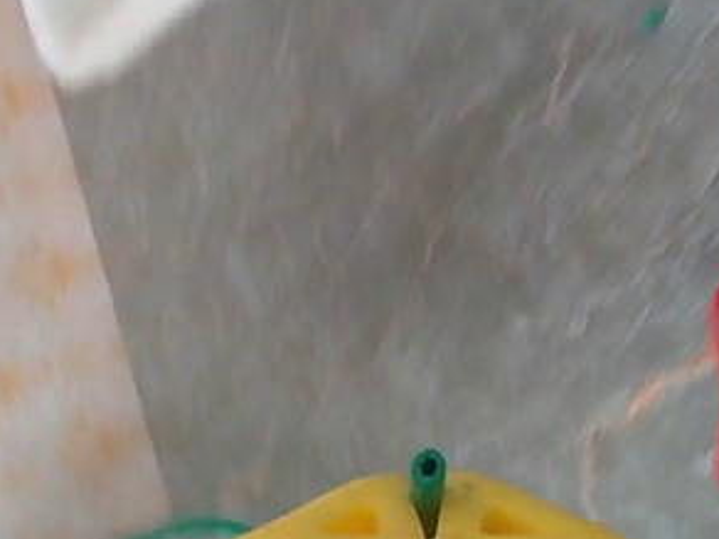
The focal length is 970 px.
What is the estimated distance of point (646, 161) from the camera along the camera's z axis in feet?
0.856

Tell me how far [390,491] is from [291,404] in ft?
1.414

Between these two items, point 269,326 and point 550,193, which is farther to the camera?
point 269,326

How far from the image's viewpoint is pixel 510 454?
0.357 meters

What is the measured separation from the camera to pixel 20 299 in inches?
30.15

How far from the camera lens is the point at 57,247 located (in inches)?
30.77

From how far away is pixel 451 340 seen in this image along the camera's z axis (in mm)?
369

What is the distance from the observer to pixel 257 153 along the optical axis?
0.467 meters

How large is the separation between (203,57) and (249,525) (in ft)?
0.953

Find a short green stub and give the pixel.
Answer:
[429, 473]

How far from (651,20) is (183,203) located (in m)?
0.371

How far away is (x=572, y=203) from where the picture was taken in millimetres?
291

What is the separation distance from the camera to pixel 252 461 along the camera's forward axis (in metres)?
0.582

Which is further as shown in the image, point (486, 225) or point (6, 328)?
point (6, 328)

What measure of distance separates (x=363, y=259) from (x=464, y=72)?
0.116 meters

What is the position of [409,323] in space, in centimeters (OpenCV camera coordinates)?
(2.1, 2.1, 39.1)

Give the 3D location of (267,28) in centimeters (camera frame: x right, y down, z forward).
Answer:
(-4.1, -10.8, 42.6)
